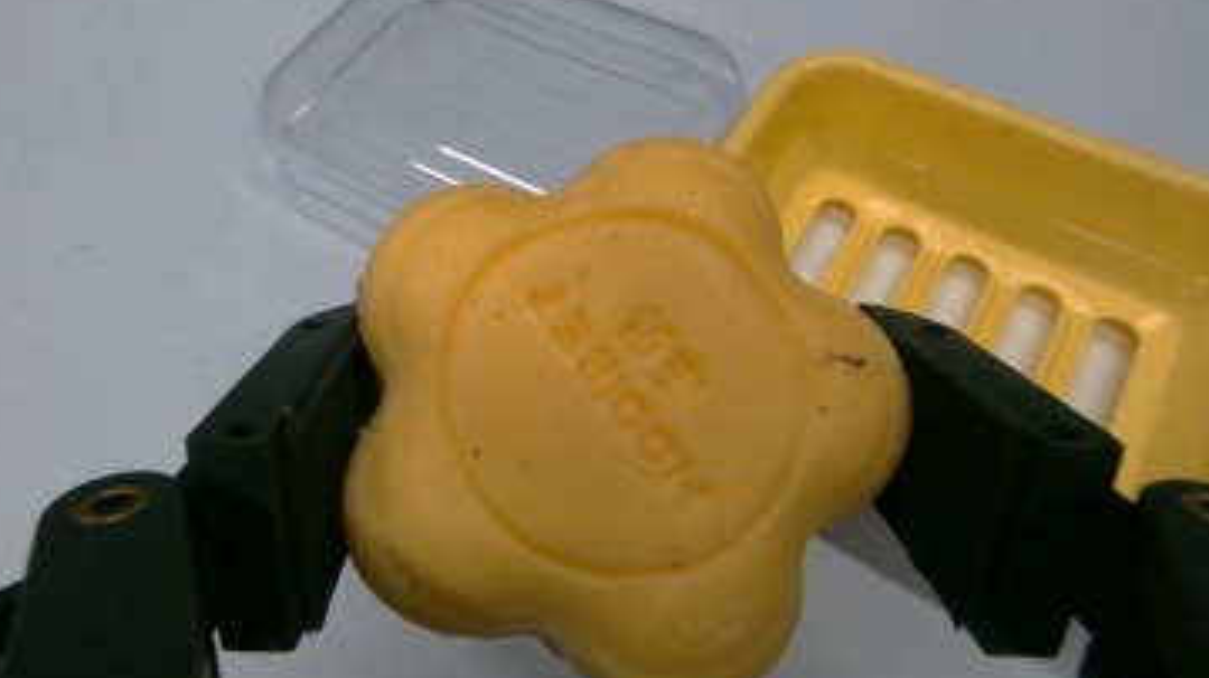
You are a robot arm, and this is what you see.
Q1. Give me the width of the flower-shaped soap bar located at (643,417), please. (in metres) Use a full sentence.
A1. The span of the flower-shaped soap bar located at (643,417) from edge to edge is 0.057 metres.

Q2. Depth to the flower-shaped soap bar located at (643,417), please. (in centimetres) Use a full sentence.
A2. The flower-shaped soap bar located at (643,417) sits 6.8 centimetres from the camera.

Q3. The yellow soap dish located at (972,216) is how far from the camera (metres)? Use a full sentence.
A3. The depth of the yellow soap dish located at (972,216) is 0.186 metres.

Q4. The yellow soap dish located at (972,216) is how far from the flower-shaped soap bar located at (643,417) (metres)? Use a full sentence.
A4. Going straight from the flower-shaped soap bar located at (643,417) to the yellow soap dish located at (972,216) covers 0.158 metres.

